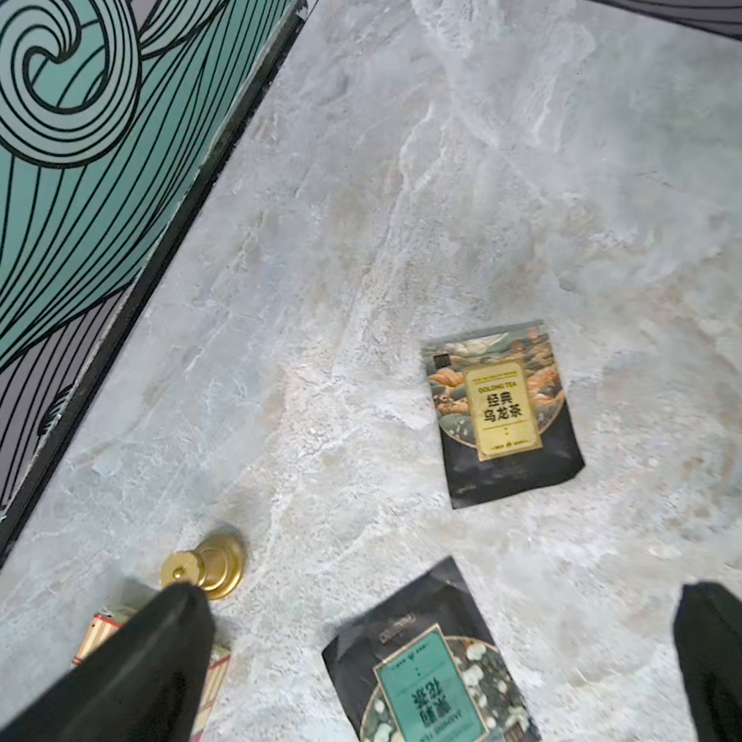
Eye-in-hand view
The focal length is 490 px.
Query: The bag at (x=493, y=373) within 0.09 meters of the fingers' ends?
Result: No
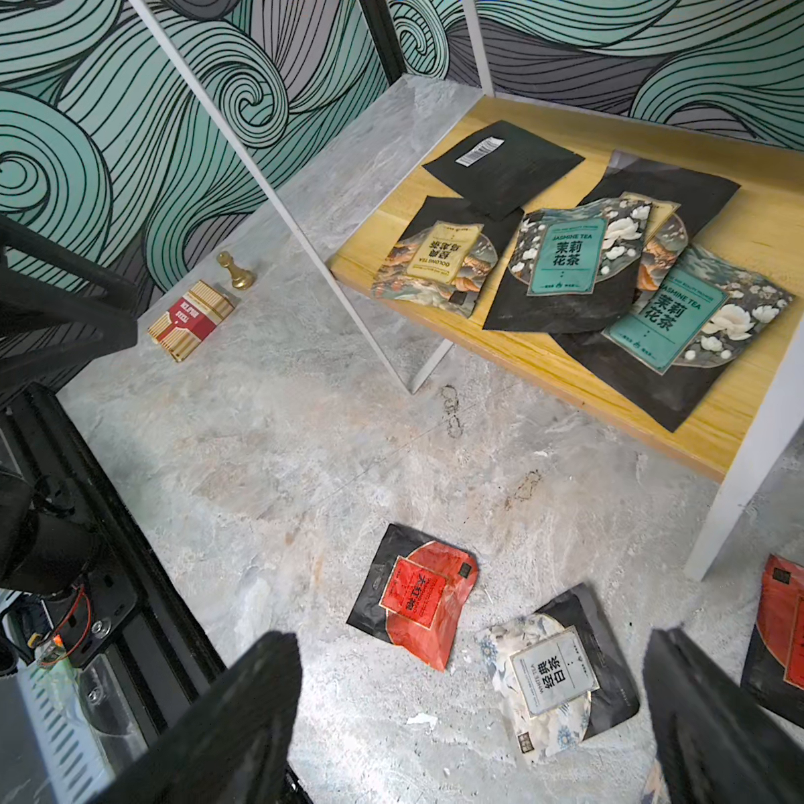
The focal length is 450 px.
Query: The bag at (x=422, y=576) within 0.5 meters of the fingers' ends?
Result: Yes
